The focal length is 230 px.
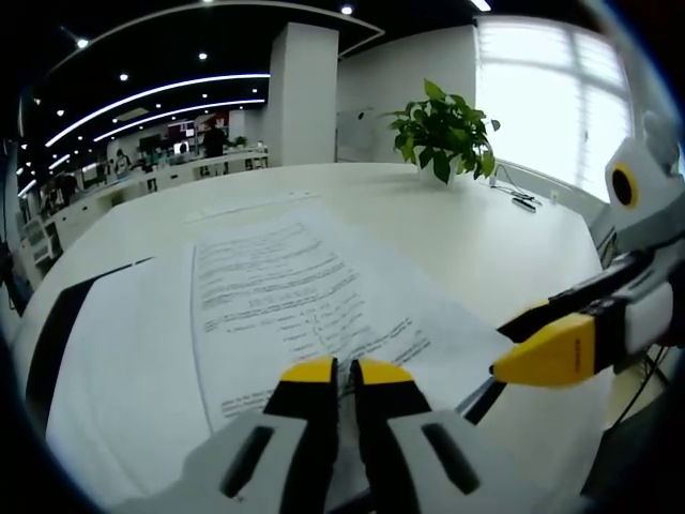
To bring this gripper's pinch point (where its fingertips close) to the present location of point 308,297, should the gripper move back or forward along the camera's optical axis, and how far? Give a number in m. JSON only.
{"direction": "forward", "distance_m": 0.055}

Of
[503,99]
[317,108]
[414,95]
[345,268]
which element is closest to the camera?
[345,268]

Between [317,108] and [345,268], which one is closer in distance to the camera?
[345,268]

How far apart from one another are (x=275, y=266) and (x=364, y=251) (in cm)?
9.5

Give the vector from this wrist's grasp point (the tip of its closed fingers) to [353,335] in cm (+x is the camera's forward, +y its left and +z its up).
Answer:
(2.2, -0.2, 0.9)

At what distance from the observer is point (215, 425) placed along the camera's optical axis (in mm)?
75

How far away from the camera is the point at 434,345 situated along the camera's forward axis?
0.414 feet

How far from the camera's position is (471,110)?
533mm

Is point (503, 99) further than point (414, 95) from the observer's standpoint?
No

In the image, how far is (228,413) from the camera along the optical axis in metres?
0.083

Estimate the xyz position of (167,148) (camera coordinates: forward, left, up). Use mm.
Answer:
(3143, 3639, 2231)

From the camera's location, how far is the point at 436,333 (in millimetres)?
134

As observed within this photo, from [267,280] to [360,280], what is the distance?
3.19 inches

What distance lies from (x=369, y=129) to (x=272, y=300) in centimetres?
317.8

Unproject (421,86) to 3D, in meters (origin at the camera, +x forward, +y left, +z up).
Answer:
(2.014, -0.911, 2.044)

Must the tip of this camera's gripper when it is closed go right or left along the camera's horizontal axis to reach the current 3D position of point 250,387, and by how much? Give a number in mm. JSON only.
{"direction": "left", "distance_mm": 54}

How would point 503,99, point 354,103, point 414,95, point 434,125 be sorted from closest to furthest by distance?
point 434,125 → point 503,99 → point 414,95 → point 354,103

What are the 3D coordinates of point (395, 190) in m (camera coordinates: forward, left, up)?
(0.566, -0.133, 0.176)

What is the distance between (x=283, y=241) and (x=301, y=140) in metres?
2.655

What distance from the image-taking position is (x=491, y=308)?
17.0 cm

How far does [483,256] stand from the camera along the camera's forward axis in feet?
0.846

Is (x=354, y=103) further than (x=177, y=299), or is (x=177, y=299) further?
(x=354, y=103)

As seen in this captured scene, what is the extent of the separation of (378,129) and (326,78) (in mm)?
980

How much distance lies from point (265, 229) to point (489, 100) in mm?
2466

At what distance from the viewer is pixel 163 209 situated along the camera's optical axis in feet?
1.408

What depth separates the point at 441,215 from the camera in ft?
1.292

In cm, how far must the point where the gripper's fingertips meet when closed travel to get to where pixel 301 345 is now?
3.3
